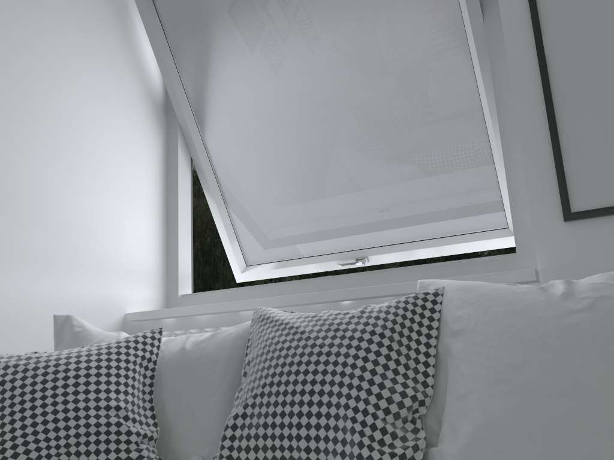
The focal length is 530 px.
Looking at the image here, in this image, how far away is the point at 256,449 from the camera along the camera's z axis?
1.06 m

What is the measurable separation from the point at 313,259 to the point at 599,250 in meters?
1.21

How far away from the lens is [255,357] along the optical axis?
1.22 m

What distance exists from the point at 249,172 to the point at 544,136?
1.24m

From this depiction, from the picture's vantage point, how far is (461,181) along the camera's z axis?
6.35 ft

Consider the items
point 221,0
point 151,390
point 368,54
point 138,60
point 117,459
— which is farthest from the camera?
point 138,60

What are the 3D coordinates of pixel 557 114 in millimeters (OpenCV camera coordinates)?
(661, -305, 1400)

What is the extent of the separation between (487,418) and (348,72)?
56.2 inches

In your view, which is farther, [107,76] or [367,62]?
[107,76]

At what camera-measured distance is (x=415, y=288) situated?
1450 millimetres

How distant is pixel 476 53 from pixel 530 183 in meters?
0.56

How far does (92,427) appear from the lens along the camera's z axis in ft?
3.69

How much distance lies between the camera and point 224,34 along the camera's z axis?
211 centimetres

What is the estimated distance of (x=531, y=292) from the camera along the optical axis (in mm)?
1002

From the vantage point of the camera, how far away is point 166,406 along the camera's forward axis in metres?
1.28

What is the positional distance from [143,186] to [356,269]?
14.7ft

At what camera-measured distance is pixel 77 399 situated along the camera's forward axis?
1151 millimetres

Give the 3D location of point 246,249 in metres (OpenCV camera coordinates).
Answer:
(-0.28, 0.09, 2.45)

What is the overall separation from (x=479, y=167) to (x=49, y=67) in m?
1.55

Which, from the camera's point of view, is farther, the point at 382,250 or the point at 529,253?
the point at 382,250

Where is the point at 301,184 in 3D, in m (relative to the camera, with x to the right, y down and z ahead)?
(-0.02, -0.19, 2.21)

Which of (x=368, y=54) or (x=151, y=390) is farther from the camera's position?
(x=368, y=54)

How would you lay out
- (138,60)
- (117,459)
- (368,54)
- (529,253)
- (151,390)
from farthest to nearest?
(138,60) > (368,54) > (529,253) > (151,390) > (117,459)
